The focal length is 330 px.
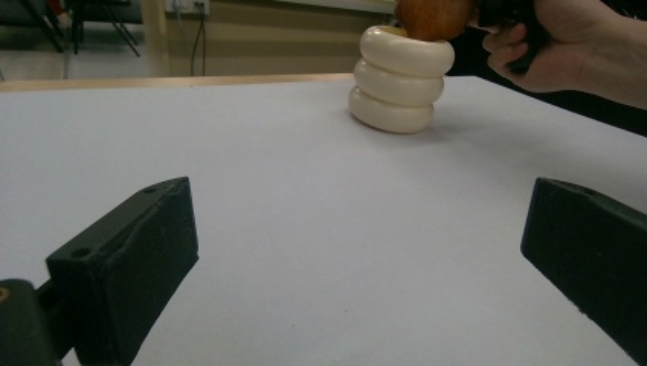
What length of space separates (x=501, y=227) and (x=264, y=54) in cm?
155.1

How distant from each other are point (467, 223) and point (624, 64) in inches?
7.67

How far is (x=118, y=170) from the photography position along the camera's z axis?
243mm

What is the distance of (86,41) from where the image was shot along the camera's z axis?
2.918 metres

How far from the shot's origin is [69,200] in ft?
0.686

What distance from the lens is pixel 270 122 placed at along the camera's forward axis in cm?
35.5

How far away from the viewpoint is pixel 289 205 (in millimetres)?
240

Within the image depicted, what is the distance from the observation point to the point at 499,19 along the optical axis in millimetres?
341

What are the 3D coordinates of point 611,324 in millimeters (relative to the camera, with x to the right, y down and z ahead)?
(62, 30, 71)

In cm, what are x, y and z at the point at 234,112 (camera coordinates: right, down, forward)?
(-9.8, -7.8, 36.3)

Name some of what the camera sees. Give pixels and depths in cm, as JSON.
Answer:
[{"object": "cup", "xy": [400, 81], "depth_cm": 34.3}]

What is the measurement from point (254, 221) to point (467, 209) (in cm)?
17.1

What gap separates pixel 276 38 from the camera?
1.587 m

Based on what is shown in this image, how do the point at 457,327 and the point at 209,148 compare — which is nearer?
the point at 457,327

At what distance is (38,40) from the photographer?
2.774 m

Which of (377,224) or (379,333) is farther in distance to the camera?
(377,224)

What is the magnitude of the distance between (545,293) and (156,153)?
0.975ft

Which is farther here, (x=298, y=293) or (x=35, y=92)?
(x=35, y=92)
